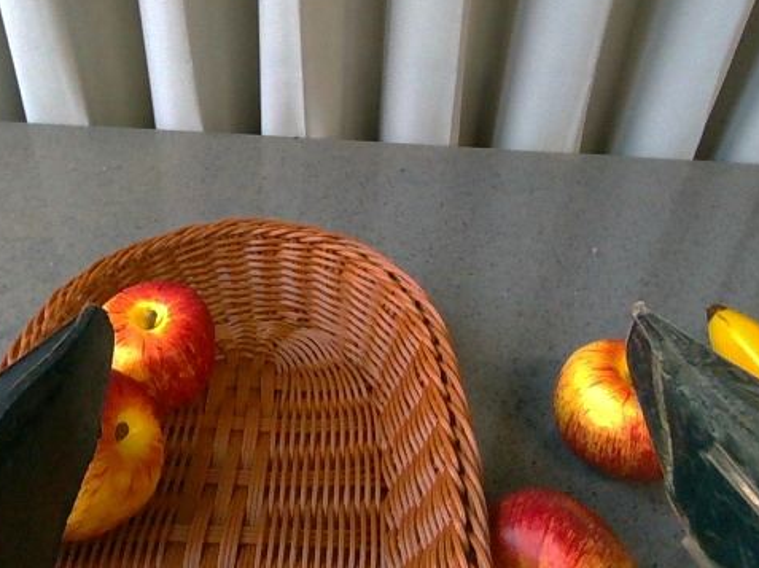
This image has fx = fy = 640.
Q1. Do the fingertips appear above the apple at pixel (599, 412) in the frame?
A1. Yes.

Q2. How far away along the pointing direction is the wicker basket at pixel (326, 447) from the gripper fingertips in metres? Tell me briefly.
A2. I'd say 0.151 metres.

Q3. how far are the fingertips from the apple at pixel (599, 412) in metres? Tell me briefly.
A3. Distance is 0.281 metres.

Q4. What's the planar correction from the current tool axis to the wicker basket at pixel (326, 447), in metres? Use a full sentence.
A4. The gripper should go 0.003 metres to the right and 0.221 metres down.

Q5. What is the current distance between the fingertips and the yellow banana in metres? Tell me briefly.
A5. It's 0.401 metres.

